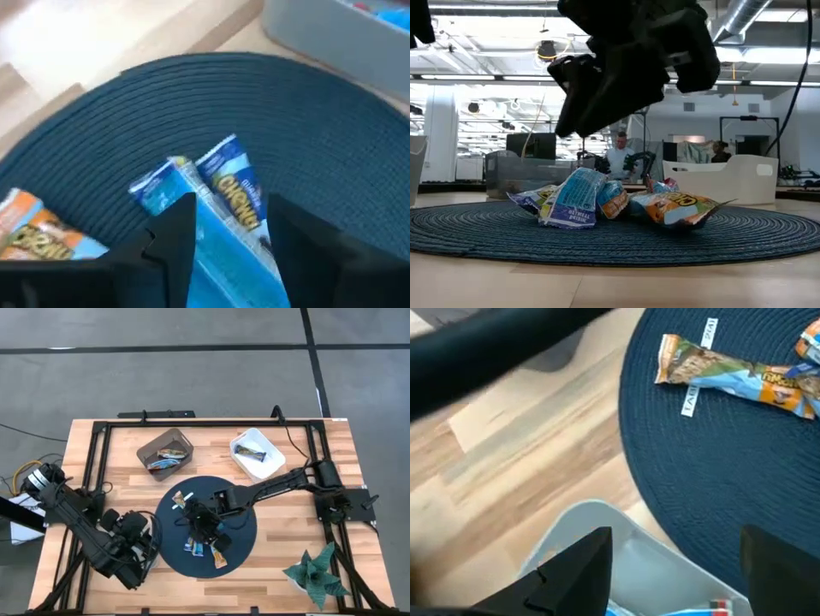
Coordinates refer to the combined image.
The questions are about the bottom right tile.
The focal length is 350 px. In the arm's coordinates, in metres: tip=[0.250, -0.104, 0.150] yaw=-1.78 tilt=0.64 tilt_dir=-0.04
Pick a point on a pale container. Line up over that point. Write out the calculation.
Pale container: pixel (567, 528)
Going straight down, the gripper lands at: (686, 563)
Error right in the image ≈ -0.068 m
Error up in the image ≈ 0.019 m
Image right, in the arm's axes = (cos(yaw), sin(yaw)) = (cos(-1.78), sin(-1.78)) = (-0.208, -0.978)
Image up, in the arm's axes = (-sin(yaw), cos(yaw)) = (0.978, -0.208)
Move = error right * image right + error up * image up = -0.068 * (-0.208, -0.978) + 0.019 * (0.978, -0.208) = (0.033, 0.063) m
Goal = tip + move = (0.250, -0.104) + (0.033, 0.063) = (0.283, -0.041) m
Distance to move = sqrt(0.033^2 + 0.063^2) = 0.071 m
Lined up already (within 0.02 m)? 0.071 >= 0.02, so no
